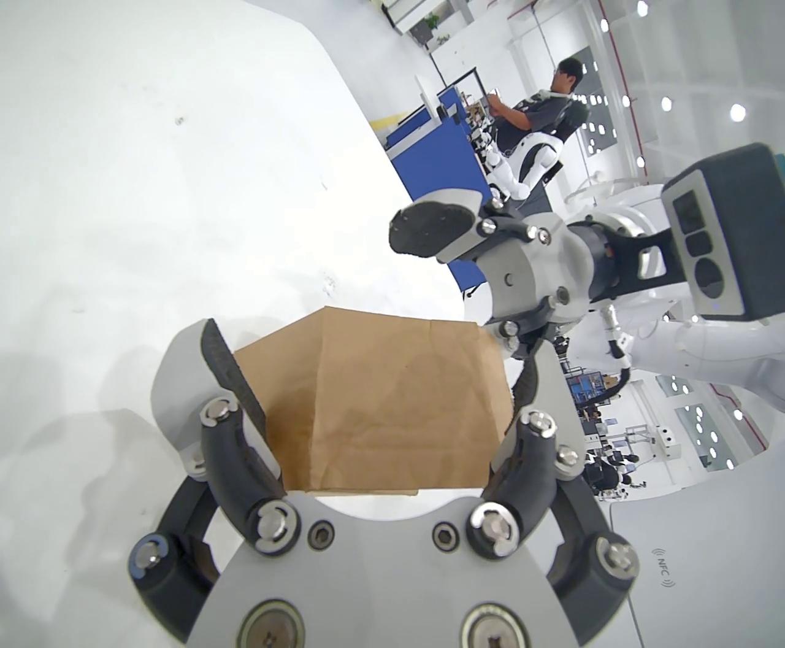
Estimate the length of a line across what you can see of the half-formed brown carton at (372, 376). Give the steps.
Actual size ≈ 7.9 cm
Opposite edges: (371, 493), (374, 313)
Size in pixels = √((374 - 371)² + (493 - 313)²) = 180 px
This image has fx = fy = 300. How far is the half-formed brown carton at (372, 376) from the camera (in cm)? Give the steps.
Distance = focal length · actual size / size in pixels = 300 · 7.9 / 180 = 13.2 cm
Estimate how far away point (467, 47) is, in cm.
526.1
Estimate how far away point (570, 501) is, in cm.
7.1
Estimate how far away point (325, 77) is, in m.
0.449
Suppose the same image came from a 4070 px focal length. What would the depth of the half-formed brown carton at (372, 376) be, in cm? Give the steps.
Distance = focal length · actual size / size in pixels = 4070 · 7.9 / 180 = 178.6 cm
